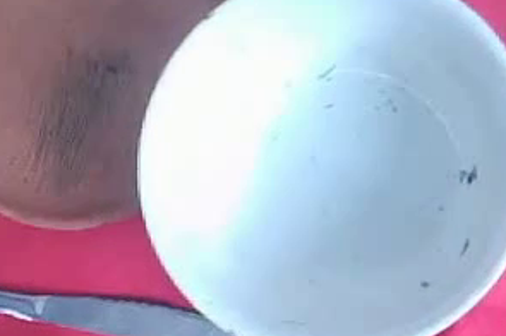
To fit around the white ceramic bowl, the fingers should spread thirteen centimetres.
